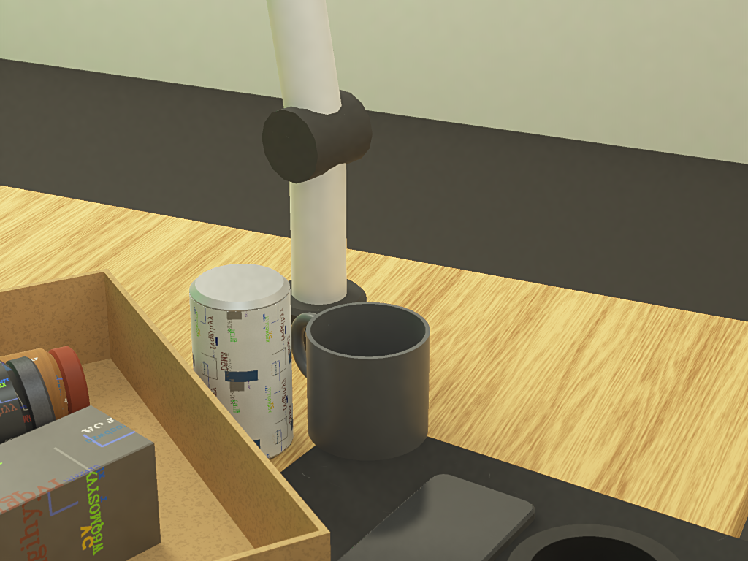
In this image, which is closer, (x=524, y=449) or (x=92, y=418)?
(x=92, y=418)

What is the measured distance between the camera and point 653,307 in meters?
1.284

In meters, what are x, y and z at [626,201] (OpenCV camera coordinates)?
(0.496, -0.154, 3.130)

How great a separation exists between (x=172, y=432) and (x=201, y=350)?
8.0 centimetres

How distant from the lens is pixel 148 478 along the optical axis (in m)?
0.955

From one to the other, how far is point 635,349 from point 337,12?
243.3cm

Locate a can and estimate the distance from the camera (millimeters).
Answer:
(246, 348), 1026 millimeters

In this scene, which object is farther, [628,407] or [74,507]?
[628,407]

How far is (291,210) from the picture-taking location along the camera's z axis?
1.192 m

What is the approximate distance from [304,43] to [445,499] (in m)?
0.342

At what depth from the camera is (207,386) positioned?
1046mm

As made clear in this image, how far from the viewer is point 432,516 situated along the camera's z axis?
999 mm

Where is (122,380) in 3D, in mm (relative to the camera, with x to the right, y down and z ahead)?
(-184, 73, 1167)

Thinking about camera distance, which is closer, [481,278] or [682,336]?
[682,336]

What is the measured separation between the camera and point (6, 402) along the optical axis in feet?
3.170

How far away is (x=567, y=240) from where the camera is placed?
2960 millimetres

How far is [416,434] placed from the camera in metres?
1.083

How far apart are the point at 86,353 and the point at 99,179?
2.089 meters
